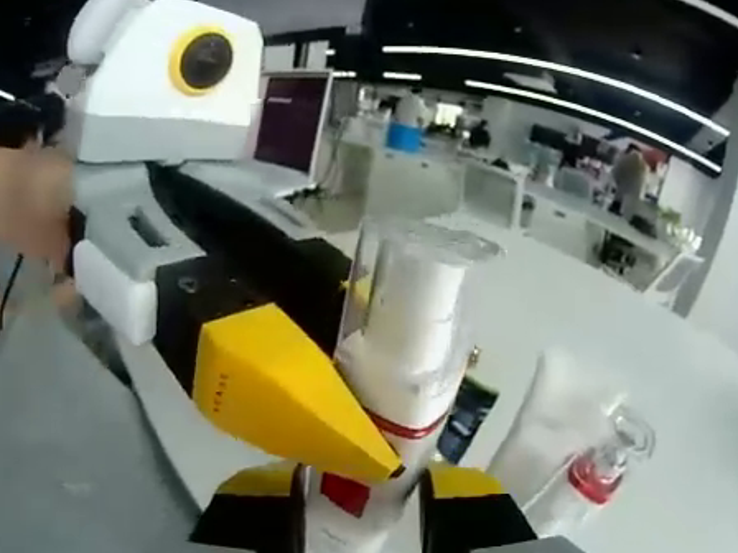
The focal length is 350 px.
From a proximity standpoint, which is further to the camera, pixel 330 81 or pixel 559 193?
pixel 559 193

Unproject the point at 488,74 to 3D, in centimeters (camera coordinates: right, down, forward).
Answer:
(169.1, -292.5, 419.3)

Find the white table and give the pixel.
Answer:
[699,540]

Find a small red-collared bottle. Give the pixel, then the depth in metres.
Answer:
[600, 466], 0.155 metres

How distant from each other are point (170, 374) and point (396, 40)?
5.318 metres

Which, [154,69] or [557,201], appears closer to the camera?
[154,69]

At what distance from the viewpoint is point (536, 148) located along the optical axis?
424.3 centimetres

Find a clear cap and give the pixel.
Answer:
(394, 334)

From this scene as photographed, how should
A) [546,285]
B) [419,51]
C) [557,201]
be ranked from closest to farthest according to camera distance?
[546,285]
[557,201]
[419,51]

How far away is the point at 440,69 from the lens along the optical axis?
14.656 ft

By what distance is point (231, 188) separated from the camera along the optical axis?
0.412 ft

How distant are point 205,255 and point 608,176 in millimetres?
4788

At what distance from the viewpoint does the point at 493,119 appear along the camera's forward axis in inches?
177.21

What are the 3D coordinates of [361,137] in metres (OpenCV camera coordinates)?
(-0.072, -1.429, 3.379)

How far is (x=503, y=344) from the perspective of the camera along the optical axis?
0.513 m

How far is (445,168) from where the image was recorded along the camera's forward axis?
259.4cm

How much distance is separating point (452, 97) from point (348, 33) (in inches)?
194.39

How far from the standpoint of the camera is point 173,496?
0.734ft

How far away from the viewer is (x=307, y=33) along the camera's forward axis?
0.507 meters

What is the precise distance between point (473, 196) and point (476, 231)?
1.193 metres

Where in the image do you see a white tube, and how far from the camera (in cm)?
(551,408), 18.1 cm
